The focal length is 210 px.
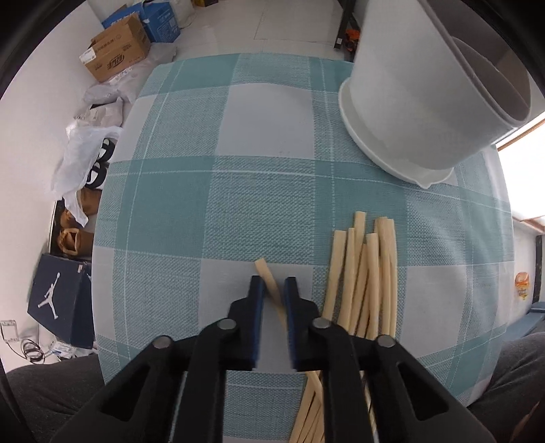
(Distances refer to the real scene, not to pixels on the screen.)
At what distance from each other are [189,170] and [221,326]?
0.099m

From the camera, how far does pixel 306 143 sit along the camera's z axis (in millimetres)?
128

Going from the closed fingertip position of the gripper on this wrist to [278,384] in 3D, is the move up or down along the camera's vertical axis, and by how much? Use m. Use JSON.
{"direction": "down", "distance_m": 0.058}

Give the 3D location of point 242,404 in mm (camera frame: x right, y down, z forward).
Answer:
(-19, 111, 102)

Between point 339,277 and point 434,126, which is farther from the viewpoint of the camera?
point 339,277

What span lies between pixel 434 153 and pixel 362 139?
1.85 inches

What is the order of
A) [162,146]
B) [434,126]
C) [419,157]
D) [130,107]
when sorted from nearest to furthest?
[434,126] < [419,157] < [162,146] < [130,107]

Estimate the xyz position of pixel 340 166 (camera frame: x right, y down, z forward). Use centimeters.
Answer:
(4.4, -4.3, 12.5)

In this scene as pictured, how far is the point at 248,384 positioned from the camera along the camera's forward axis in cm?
10.5

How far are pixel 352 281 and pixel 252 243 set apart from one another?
6.1 cm

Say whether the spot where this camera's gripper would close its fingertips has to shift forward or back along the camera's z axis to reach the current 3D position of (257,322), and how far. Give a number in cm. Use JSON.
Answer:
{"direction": "back", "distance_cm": 5.0}

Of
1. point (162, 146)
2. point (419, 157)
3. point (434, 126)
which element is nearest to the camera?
point (434, 126)

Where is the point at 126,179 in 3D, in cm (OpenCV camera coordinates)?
(-10.7, -3.9, 12.4)

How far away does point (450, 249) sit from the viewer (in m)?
0.116

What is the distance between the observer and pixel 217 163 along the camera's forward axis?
0.413 ft

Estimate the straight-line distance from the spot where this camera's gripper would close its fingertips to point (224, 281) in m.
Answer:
0.031

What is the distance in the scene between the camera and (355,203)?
122 mm

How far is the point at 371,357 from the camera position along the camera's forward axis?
62 millimetres

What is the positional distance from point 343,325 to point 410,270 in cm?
5.8

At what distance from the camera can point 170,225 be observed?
0.394 ft

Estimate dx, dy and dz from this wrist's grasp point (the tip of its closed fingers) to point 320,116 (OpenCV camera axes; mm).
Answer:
(35, -118, 0)

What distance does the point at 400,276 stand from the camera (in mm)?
114

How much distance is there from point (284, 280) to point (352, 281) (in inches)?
1.56

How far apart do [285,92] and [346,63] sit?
81mm

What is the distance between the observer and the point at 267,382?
10.5 centimetres

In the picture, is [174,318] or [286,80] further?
[286,80]

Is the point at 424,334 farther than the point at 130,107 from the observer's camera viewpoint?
No
